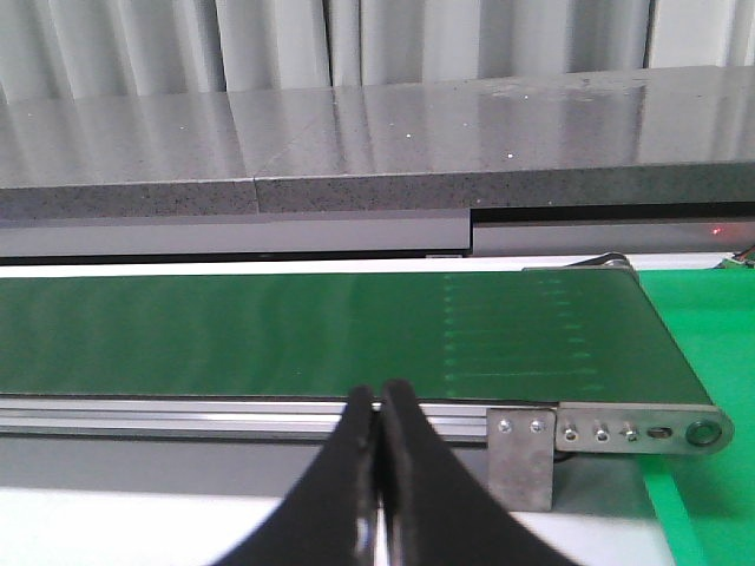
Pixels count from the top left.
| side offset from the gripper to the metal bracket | Right: 0.070 metres |
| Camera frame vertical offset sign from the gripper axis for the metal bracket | Down |
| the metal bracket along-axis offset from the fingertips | 0.142 metres |
